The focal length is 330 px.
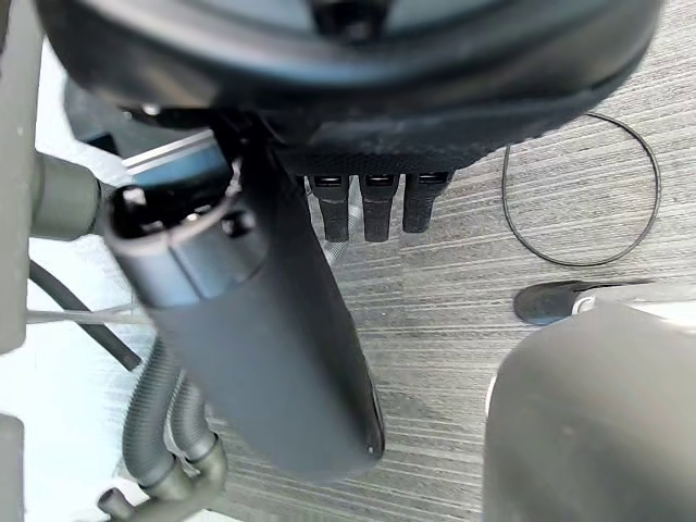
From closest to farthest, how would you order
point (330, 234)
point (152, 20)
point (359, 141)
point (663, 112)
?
1. point (152, 20)
2. point (359, 141)
3. point (330, 234)
4. point (663, 112)

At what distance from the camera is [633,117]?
486 millimetres

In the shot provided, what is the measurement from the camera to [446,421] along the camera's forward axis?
1.927 ft

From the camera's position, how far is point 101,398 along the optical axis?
1014 mm

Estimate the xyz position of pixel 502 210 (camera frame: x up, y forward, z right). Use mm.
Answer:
(96, 556, 254)

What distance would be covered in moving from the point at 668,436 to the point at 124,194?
0.608 feet

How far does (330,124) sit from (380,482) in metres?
0.739

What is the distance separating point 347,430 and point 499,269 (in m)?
0.545

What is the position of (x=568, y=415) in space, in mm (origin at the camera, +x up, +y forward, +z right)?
(-67, 147, 96)

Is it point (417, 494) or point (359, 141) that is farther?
point (417, 494)

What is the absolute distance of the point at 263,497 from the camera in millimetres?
762

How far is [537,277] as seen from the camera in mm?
530

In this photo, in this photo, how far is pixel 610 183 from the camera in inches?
19.45

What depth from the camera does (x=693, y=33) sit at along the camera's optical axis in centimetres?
45.3

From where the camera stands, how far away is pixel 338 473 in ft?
0.251

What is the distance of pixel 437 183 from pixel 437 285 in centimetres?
49.0

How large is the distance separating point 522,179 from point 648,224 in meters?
0.184

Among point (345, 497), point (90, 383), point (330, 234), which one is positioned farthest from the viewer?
point (90, 383)

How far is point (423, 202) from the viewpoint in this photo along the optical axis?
149mm

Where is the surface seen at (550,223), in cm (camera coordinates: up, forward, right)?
(7.0, 52.4, 31.6)

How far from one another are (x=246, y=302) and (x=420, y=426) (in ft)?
2.121

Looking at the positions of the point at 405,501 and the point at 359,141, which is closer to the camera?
the point at 359,141
